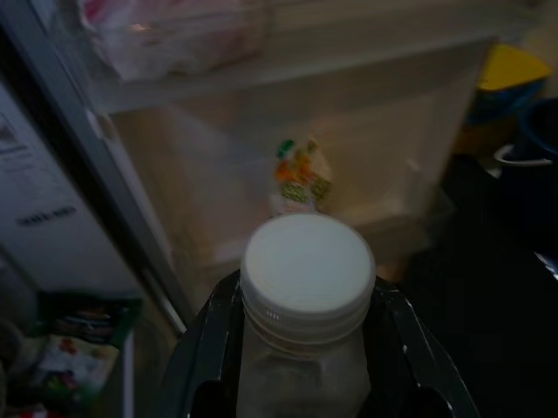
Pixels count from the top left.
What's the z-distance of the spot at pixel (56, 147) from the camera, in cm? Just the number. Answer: 40.6
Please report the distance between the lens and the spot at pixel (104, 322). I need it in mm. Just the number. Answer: 594
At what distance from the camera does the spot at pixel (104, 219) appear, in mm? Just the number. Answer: 482
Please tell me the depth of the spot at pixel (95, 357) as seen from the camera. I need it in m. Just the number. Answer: 0.556
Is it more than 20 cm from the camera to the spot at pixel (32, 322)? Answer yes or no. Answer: Yes.
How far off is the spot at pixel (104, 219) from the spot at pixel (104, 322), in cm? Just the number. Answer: 21.7
